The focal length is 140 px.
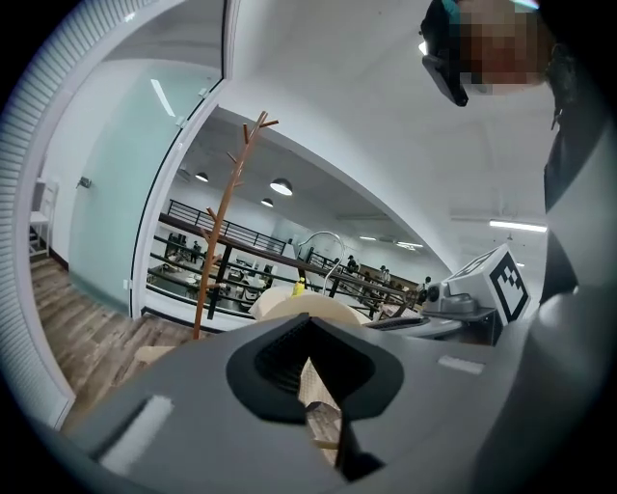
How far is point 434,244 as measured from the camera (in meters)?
3.014

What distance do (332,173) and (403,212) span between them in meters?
1.496

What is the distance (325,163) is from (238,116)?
1.099 m

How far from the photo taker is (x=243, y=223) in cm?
664.4

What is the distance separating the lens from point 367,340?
0.203 ft

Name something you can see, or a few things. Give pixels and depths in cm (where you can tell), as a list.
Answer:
- hook [324,242]
- coat rack [222,209]: 60.1 cm

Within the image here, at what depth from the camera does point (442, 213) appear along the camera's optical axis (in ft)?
10.158

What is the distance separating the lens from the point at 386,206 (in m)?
2.114

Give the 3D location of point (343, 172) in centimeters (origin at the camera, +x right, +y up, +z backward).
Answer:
(43.5, 90.0, -167.4)

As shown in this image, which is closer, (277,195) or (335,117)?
(335,117)

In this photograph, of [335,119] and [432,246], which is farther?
[432,246]

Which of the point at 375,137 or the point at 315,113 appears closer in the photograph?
the point at 315,113

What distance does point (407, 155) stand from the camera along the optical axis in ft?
6.691

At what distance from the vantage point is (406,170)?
7.105ft

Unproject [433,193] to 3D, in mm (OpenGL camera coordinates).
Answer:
(2805, 1153, -2588)

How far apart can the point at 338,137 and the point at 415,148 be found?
1.621m

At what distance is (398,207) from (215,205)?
6871 mm

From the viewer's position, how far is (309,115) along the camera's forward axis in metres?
1.416
